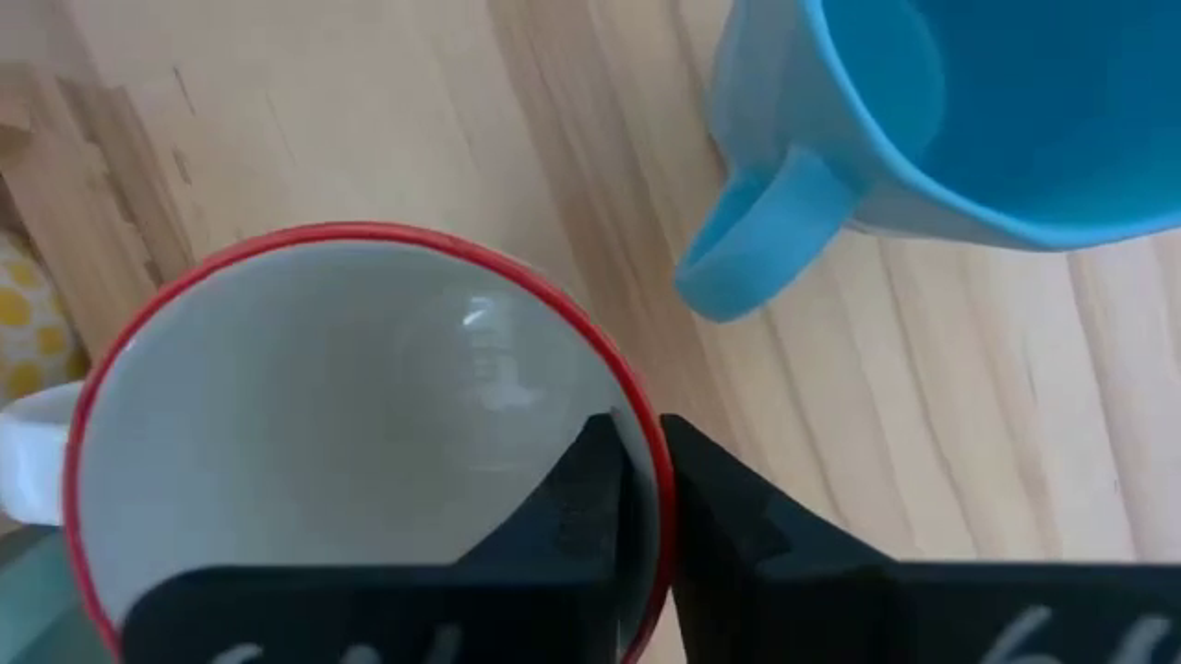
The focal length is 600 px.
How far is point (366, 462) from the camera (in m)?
0.128
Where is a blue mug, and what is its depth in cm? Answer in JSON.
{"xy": [962, 118], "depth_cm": 16.2}
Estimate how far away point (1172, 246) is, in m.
0.188
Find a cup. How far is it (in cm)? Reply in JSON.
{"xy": [342, 395], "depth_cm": 12.4}
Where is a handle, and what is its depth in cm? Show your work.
Location: (777, 218)
Edges: (689, 305), (824, 163)
Apparent size = sqrt((824 - 689)^2 + (305 - 163)^2) = 196 px
Physical size ≈ 3.4 cm
Distance from the camera = focal length * physical size / apparent size = 600 * 3.4 / 196 = 10.4 cm
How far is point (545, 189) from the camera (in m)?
0.180
